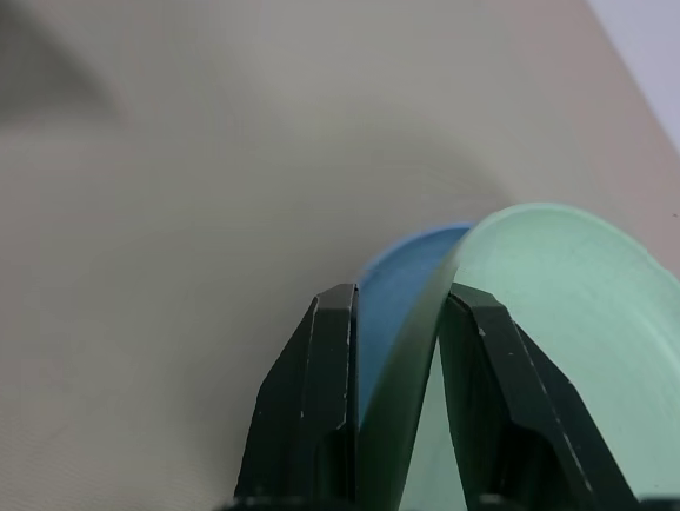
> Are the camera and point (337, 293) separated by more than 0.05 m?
Yes.
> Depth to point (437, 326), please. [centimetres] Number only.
9.1
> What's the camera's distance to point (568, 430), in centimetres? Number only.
6.3
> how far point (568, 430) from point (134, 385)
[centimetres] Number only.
11.4
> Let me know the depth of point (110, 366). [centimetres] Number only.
13.0
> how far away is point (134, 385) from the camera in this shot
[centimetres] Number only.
13.2
